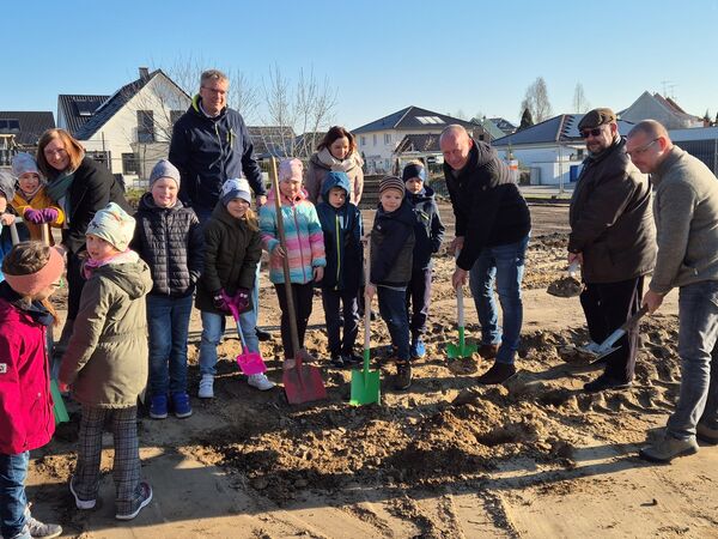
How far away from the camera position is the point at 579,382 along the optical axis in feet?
16.9

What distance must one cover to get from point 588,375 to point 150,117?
28.9 meters

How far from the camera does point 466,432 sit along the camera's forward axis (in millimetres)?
4215

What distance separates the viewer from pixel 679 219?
3.66 m

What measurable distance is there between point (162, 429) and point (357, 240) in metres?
2.12

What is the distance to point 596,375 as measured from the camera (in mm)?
5297

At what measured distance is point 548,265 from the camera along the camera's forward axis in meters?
10.2

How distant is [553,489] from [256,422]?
2008 millimetres

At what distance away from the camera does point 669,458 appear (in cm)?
386

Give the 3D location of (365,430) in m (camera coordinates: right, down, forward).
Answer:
(0.04, 1.08, 4.27)

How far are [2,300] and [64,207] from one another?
189 cm

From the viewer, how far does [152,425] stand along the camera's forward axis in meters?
4.29

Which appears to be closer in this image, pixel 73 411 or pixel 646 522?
pixel 646 522

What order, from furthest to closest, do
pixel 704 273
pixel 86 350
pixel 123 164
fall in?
1. pixel 123 164
2. pixel 704 273
3. pixel 86 350

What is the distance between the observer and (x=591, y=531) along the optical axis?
10.5ft

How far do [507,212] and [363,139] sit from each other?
185ft

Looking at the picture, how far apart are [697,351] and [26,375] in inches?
143

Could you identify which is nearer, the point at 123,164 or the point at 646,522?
the point at 646,522

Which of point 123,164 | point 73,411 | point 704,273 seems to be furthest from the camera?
point 123,164

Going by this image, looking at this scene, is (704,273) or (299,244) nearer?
(704,273)

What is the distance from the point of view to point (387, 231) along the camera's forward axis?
4.93 metres

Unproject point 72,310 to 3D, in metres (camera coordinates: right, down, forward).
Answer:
(-2.23, 0.32, 4.94)

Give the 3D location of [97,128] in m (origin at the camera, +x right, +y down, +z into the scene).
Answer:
(-14.11, -7.59, 34.22)
